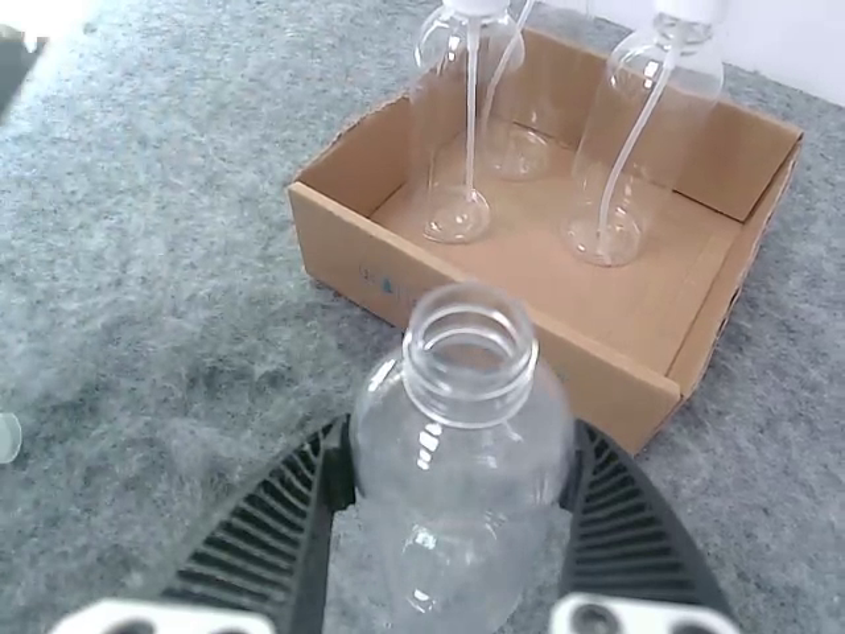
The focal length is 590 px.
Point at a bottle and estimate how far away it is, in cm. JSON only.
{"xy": [462, 432], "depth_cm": 10.5}
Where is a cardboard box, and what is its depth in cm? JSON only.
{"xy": [629, 333], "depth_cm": 26.2}
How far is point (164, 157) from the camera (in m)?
0.312
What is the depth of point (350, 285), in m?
0.251
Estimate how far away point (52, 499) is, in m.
0.208
